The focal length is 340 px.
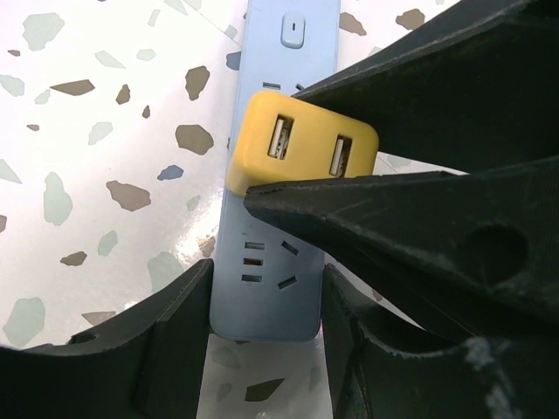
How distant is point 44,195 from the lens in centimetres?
15.0

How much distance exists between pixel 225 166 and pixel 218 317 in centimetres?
7.3

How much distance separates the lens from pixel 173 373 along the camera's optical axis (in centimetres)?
8.7

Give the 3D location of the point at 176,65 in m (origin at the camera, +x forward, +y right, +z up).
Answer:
(0.171, -0.055, 0.074)

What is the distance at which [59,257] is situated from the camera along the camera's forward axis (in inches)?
5.77

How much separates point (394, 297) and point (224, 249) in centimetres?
6.6

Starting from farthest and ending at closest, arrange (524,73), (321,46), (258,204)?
1. (321,46)
2. (258,204)
3. (524,73)

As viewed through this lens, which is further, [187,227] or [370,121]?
[187,227]

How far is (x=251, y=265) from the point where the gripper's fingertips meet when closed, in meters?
0.01

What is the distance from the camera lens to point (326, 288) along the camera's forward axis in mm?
122

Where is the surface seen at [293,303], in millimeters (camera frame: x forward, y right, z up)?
(132, 3, -35)

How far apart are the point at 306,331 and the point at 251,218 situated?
0.05 m

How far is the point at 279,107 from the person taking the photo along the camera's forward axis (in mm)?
104

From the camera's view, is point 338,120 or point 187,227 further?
point 187,227

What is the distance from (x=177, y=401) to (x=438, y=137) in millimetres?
106

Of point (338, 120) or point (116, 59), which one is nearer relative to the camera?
point (338, 120)

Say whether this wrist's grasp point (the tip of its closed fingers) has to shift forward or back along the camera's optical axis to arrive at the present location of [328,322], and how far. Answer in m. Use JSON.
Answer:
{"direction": "back", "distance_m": 0.036}

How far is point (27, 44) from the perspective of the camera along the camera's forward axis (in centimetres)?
16.0

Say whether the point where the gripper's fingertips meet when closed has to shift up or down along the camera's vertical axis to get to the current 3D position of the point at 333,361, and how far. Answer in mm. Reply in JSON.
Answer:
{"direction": "down", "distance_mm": 22}

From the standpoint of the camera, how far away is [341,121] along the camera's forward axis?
0.344ft

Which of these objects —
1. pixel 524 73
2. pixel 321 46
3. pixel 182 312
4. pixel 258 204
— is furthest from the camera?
pixel 321 46

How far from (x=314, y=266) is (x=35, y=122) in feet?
0.47

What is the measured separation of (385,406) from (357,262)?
57 mm

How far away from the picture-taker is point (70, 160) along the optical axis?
154 millimetres

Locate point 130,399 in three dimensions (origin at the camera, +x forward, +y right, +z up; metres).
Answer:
(0.063, -0.029, -0.035)

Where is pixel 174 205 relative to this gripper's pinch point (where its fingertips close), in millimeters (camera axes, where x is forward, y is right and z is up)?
(11, -44, 28)

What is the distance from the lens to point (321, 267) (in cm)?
13.7
